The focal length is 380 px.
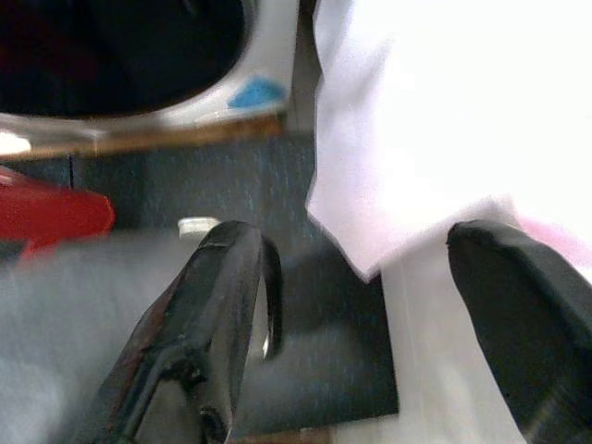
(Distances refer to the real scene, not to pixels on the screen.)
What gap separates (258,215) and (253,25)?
0.290 m

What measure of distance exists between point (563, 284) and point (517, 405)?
0.027m

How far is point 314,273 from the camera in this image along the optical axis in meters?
0.598

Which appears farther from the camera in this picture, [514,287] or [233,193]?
[233,193]

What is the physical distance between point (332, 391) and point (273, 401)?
0.311 feet

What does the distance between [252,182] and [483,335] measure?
1.748ft

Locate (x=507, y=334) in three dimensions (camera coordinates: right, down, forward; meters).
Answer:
(0.044, 0.024, 0.076)

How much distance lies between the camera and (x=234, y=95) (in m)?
0.585

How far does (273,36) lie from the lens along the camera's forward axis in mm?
436

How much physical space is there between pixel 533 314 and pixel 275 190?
1.791ft

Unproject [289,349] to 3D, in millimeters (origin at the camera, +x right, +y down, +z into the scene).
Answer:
(-8, 208, 590)

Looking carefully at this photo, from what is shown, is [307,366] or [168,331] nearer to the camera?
[168,331]

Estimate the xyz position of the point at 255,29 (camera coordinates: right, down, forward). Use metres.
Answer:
(-0.043, -0.209, 0.407)

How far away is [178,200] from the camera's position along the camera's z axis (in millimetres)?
615

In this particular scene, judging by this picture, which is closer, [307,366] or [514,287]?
[514,287]

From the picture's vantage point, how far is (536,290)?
6.5 centimetres

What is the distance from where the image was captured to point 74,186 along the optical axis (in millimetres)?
626

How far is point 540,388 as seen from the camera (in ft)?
0.218

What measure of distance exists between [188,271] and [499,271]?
0.062 meters

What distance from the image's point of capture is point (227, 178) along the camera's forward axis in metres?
0.601

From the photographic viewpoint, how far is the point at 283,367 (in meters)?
0.588
